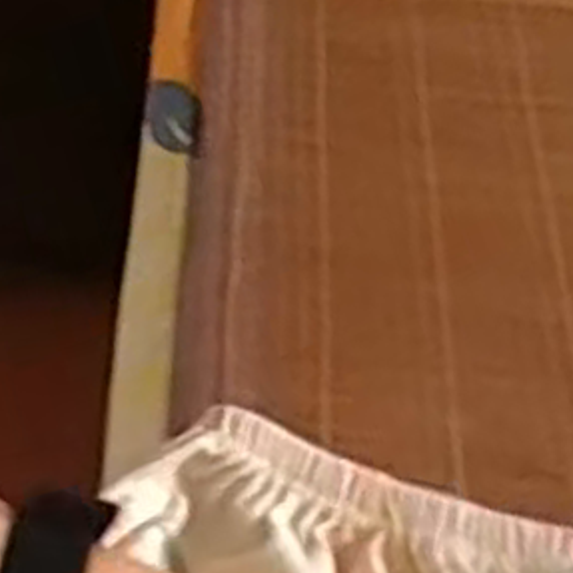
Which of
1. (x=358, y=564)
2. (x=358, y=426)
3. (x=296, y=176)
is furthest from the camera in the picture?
(x=296, y=176)

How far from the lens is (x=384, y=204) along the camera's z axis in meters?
0.625

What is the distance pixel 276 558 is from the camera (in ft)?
1.565

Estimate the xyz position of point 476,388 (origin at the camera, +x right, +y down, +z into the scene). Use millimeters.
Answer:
(73, 39, 564)

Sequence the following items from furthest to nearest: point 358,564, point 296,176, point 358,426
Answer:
point 296,176 > point 358,426 > point 358,564

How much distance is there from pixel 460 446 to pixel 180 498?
112mm

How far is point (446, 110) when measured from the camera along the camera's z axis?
670 mm

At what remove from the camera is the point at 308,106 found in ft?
2.166

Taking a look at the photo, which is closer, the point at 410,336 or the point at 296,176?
the point at 410,336

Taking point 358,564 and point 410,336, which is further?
point 410,336

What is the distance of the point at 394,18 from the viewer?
2.355 ft

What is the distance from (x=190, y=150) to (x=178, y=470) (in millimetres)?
196

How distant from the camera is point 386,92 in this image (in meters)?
0.674

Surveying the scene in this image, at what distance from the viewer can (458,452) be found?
544mm

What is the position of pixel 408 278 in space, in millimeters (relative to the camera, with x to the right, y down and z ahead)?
(50, -4, 597)

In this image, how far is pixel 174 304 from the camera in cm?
58.8

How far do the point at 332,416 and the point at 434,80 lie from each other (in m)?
0.209

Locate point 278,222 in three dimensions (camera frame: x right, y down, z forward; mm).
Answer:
(-3, -28, 613)

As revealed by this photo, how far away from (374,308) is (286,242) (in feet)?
0.161

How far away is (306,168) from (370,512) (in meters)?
0.187

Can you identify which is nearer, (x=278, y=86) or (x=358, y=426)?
(x=358, y=426)

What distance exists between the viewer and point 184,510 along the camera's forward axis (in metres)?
0.500

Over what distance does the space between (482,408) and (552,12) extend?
0.872 ft
